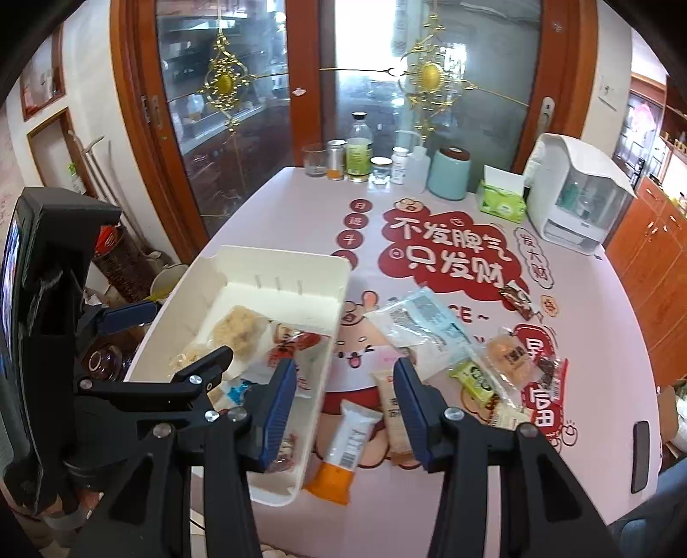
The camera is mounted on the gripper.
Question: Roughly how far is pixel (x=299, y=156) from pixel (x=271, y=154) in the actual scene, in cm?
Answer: 14.0cm

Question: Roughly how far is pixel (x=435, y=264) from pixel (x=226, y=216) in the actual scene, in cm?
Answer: 96.2cm

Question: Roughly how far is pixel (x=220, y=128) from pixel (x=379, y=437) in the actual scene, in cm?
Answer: 101.8cm

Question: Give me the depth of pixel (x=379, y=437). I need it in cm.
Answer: 28.9cm

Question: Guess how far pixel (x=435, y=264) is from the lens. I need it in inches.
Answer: 18.9in

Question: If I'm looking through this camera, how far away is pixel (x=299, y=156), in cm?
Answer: 73.2cm

